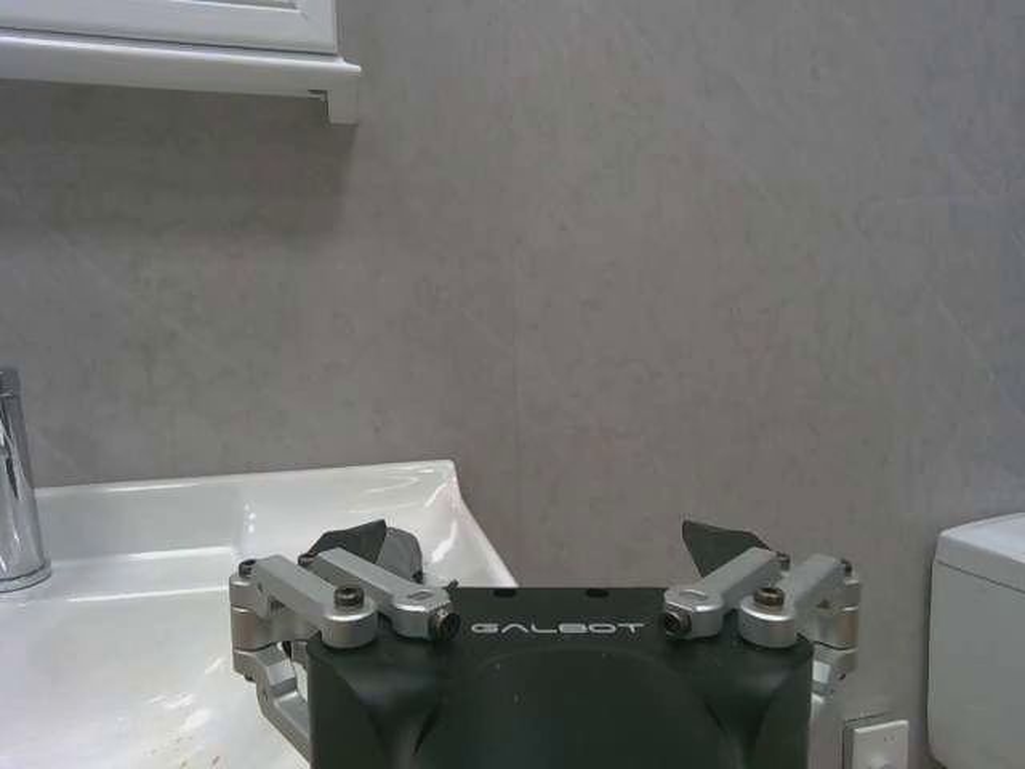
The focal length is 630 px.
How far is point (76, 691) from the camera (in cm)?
50.5
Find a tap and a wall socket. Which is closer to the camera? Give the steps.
Tap: at (34, 569), depth ≈ 55.1 cm
Wall socket: at (873, 744), depth ≈ 84.6 cm
Compare the depths: 55.1 < 84.6
Closer to the camera: tap
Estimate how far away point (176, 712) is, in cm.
50.0
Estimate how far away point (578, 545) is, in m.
0.760
